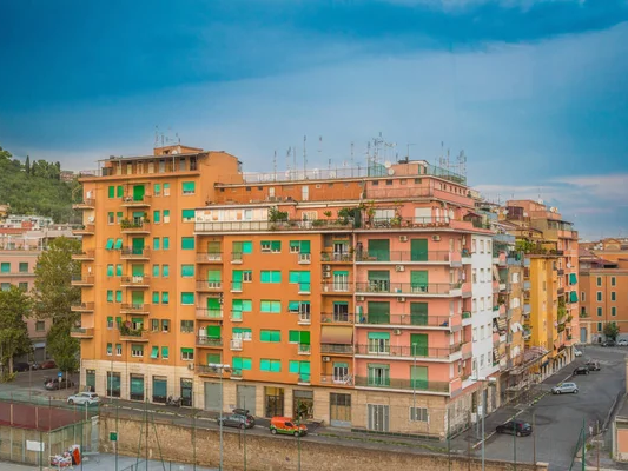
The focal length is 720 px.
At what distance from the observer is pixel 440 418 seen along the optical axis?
155 ft

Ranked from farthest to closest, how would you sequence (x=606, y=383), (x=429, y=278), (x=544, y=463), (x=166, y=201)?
(x=606, y=383) → (x=166, y=201) → (x=429, y=278) → (x=544, y=463)

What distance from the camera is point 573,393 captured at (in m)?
65.0

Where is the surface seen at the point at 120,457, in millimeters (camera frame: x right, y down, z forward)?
(-13596, 15631, 50555)

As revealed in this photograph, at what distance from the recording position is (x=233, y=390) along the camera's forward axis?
54349 millimetres

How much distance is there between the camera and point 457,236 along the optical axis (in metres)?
50.6

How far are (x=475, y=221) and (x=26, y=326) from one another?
150ft

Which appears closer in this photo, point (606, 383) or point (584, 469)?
point (584, 469)

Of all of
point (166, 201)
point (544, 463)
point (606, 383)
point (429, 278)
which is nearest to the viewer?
point (544, 463)

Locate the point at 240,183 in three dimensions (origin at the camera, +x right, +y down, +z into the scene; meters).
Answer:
(-6.15, -4.41, 60.38)

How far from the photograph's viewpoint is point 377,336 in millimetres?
49580

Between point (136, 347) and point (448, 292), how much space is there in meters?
27.1

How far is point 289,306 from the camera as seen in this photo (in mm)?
52522

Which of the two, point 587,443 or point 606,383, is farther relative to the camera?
point 606,383

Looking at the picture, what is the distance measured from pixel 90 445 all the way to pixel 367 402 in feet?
65.5

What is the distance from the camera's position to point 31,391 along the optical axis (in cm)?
6211

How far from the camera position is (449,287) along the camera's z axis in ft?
158

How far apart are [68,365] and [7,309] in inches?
341

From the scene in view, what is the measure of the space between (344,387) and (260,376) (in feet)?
22.6

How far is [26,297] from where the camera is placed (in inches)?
2788

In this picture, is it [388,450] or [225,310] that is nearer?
[388,450]

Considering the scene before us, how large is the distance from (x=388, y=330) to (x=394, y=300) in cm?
206

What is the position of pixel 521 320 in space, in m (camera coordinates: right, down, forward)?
(19.83, 8.17, 68.29)
